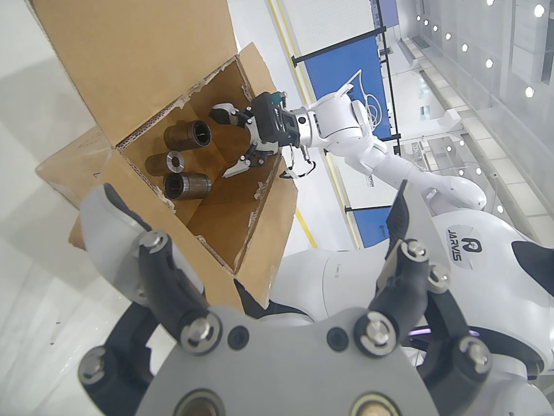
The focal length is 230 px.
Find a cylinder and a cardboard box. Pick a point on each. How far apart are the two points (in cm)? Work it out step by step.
Cylinder: pixel (192, 135), depth ≈ 40.9 cm
Cardboard box: pixel (146, 49), depth ≈ 21.6 cm
Gap in the image plane ≈ 6.2 cm
Depth gap = 40.9 − 21.6 = 19.3 cm
Distance = √(gap in the image plane² + depth gap²) = √(6.2² + 19.3²) = 20.3 cm
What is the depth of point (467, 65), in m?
5.864
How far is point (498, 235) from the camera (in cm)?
42.3
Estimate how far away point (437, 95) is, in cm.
623.7
